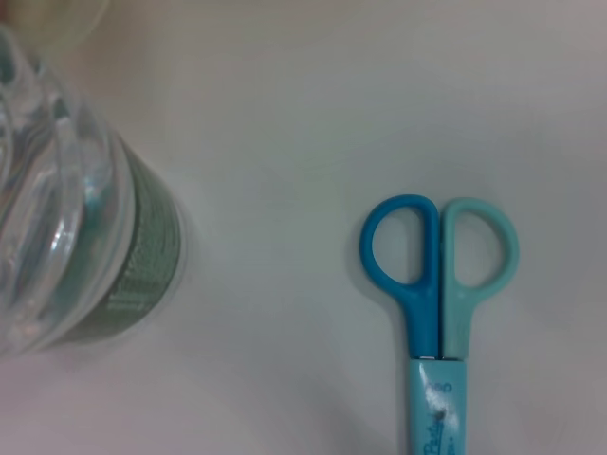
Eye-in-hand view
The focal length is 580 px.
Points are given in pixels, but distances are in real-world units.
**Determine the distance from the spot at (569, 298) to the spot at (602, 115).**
Approx. 6.7 centimeters.

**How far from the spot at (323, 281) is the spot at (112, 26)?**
Approx. 11.8 centimeters.

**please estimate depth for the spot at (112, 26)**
Approx. 20.8 centimeters.

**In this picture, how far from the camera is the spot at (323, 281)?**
Approx. 19.8 centimeters.

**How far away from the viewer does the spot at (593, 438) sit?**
Approx. 19.2 centimeters.

